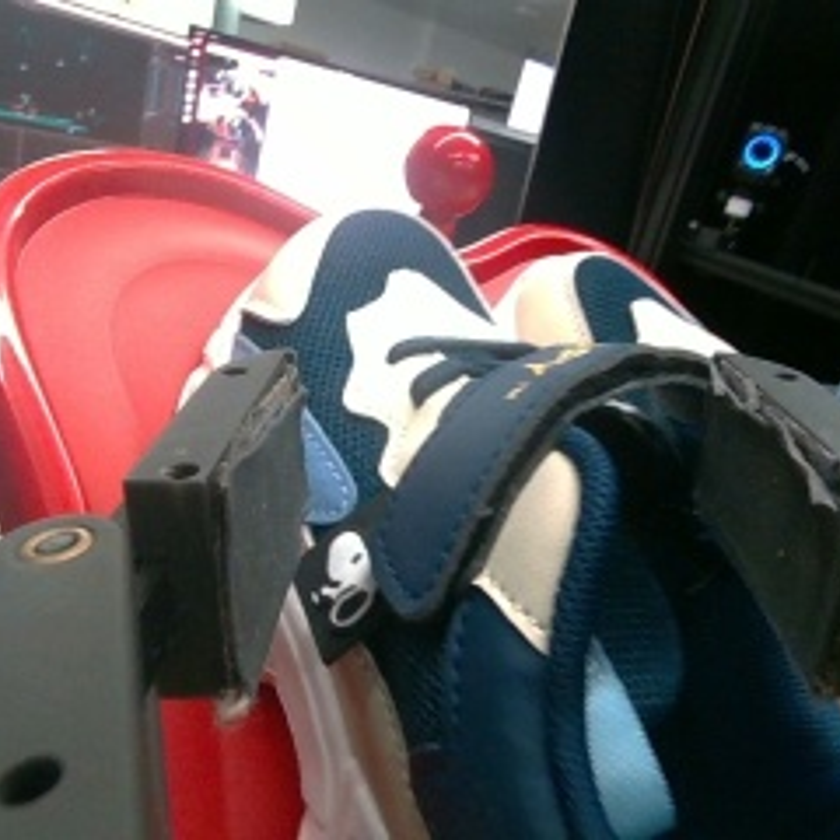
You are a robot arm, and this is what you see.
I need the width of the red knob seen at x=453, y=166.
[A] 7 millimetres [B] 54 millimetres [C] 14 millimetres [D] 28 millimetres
D
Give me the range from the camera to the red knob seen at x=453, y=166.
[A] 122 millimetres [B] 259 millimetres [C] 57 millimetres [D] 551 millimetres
B
